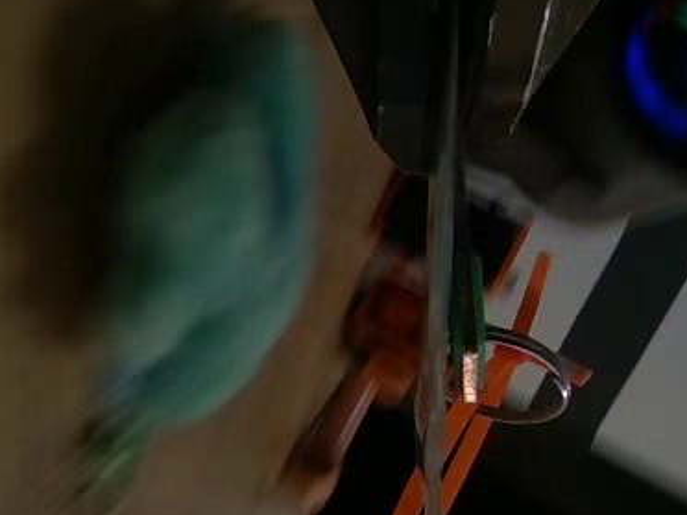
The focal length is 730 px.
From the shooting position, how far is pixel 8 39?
0.391 ft

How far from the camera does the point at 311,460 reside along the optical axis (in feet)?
2.078

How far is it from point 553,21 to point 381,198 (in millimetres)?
391

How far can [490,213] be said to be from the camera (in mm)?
448

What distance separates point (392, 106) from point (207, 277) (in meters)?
0.069

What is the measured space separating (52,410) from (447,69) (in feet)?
0.500

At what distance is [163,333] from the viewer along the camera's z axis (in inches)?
5.48

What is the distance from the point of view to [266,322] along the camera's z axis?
18.0cm

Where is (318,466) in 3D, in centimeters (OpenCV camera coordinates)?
(-2.1, 17.7, 63.0)

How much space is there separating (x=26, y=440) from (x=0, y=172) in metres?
0.081

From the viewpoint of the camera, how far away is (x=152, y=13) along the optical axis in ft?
0.482

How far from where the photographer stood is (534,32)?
72 mm

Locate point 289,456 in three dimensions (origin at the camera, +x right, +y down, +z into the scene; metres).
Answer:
(-0.046, 0.166, 0.619)

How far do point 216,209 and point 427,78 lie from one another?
0.220 ft

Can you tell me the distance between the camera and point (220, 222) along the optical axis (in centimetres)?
13.7

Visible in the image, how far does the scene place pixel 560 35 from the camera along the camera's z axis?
0.239ft

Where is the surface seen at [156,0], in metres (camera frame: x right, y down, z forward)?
(-0.037, -0.051, 0.146)

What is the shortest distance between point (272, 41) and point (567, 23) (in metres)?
0.099
